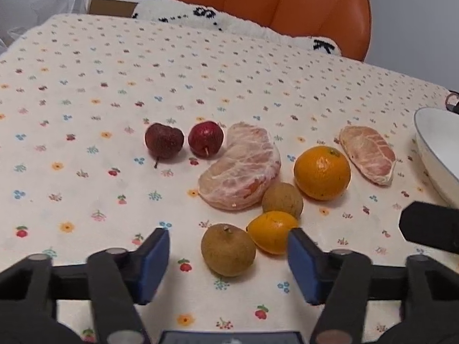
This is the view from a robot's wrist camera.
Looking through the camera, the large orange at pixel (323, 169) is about 0.23 meters away.
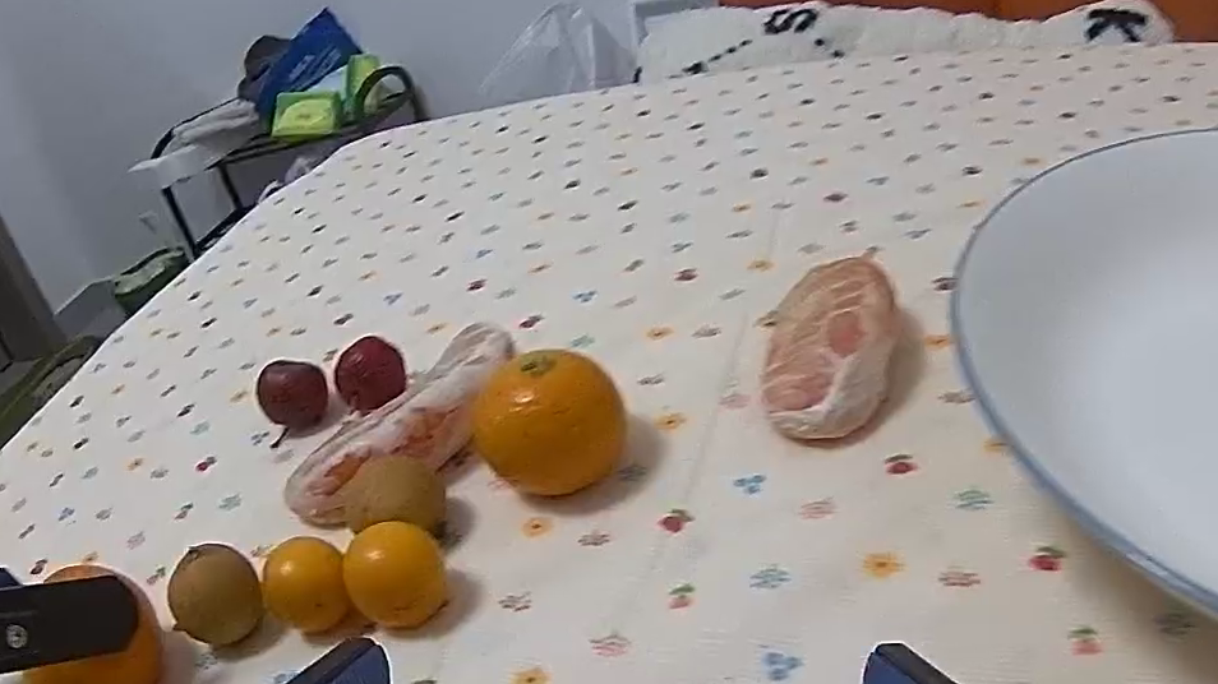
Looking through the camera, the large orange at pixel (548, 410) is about 0.23 meters away.
